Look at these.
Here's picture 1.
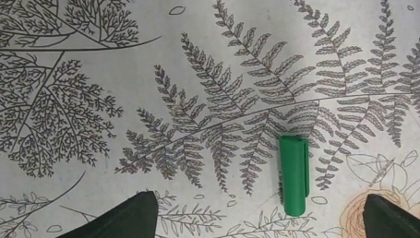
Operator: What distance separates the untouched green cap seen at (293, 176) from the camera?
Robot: 7.3 inches.
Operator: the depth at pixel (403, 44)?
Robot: 6.9 inches.
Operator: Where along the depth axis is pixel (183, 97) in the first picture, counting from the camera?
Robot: 7.2 inches.
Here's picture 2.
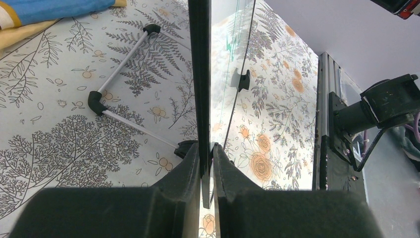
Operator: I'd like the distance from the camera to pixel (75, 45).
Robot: 8.9 inches.
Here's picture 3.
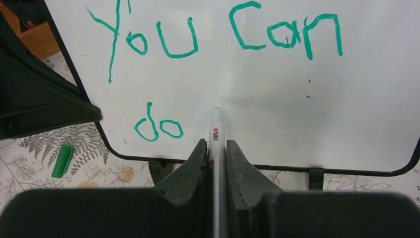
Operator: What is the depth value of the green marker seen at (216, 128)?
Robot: 6.5 inches.
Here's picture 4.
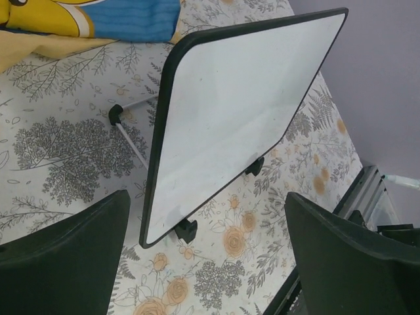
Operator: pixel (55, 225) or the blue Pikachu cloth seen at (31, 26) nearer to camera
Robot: Pixel (55, 225).
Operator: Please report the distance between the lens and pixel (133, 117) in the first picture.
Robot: 7.2 inches.
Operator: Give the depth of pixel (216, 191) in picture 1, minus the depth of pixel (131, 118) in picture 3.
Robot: -2.3 inches.
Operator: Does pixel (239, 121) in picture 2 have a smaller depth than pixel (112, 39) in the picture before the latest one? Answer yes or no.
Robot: No.
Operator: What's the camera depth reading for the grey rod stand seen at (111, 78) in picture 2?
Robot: 9.1 inches.
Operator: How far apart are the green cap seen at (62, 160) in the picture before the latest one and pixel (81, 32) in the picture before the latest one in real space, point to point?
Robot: 7.2 inches.
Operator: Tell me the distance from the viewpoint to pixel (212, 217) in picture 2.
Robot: 8.8 inches.
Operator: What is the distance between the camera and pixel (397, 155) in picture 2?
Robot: 25.2 inches.
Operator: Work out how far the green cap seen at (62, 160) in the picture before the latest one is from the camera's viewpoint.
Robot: 12.7 inches.
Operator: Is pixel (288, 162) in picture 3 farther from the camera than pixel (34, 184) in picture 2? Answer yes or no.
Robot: Yes.
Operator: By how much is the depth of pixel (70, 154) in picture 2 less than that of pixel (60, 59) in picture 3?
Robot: 8.6 inches.
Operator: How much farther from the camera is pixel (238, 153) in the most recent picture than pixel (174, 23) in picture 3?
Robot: 5.4 inches.
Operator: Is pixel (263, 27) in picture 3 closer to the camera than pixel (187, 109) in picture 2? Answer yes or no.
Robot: Yes.
